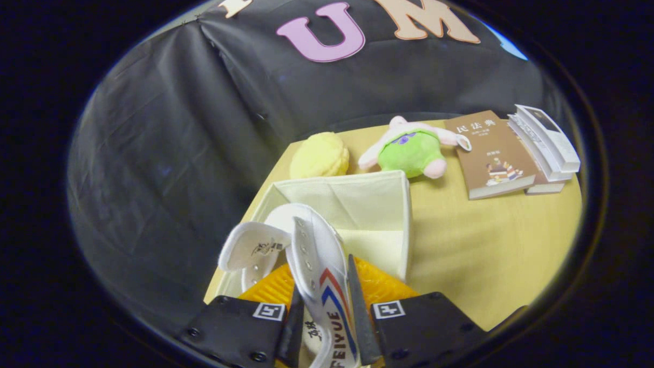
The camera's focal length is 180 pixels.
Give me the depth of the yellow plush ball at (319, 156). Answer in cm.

41.1cm.

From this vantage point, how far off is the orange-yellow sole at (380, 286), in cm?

9.0cm.

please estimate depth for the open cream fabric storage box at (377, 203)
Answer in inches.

8.8in.

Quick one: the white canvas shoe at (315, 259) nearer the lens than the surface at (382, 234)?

Yes.

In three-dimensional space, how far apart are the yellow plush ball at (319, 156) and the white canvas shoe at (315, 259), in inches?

12.6in.

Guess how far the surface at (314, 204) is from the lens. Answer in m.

0.266m.

